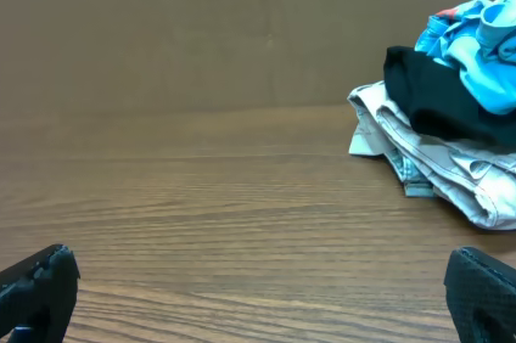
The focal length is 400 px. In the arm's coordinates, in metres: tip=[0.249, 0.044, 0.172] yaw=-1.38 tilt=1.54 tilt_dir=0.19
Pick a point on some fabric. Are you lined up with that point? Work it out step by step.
Fabric: at (503, 186)
Going straight down, the gripper lands: below the image
Error right in the image ≈ 0.176 m
Error up in the image ≈ 0.187 m
Image right, in the arm's axes = (cos(yaw), sin(yaw)) = (cos(-1.38), sin(-1.38)) = (0.190, -0.982)
Image up, in the arm's axes = (-sin(yaw), cos(yaw)) = (0.982, 0.190)
Move = error right · image right + error up · image up = 0.176 · (0.190, -0.982) + 0.187 · (0.982, 0.190) = (0.217, -0.137) m
New position = tip + move = (0.249, 0.044) + (0.217, -0.137) = (0.466, -0.093) m
Length of the move = √(0.217² + (-0.137)²) = 0.257 m
Lined up (within 0.02 m)? 0.257 ≥ 0.02, so no
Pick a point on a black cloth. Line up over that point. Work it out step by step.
Black cloth: at (427, 91)
Going straight down, the gripper lands: below the image
Error right in the image ≈ 0.140 m
Error up in the image ≈ 0.259 m
Image right, in the arm's axes = (cos(yaw), sin(yaw)) = (cos(-1.38), sin(-1.38)) = (0.190, -0.982)
Image up, in the arm's axes = (-sin(yaw), cos(yaw)) = (0.982, 0.190)
Move = error right · image right + error up · image up = 0.140 · (0.190, -0.982) + 0.259 · (0.982, 0.190) = (0.281, -0.088) m
New position = tip + move = (0.249, 0.044) + (0.281, -0.088) = (0.530, -0.044) m
Length of the move = √(0.281² + (-0.088)²) = 0.294 m
Already lined up (within 0.02 m)? 0.294 ≥ 0.02, so no
